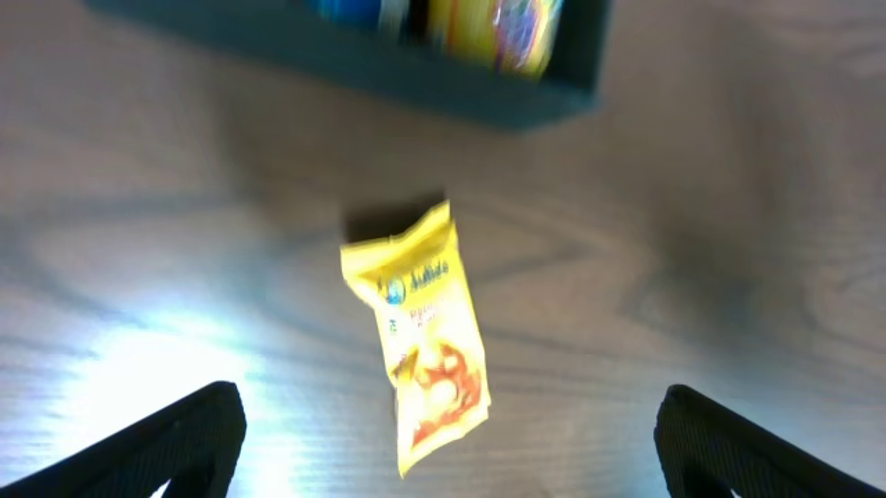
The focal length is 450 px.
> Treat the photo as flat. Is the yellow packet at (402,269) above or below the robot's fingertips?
above
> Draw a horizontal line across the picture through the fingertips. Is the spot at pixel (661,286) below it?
no
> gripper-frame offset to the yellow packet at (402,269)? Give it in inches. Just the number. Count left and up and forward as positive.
+0.8, -1.2, +4.7
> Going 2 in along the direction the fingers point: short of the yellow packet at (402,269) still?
yes
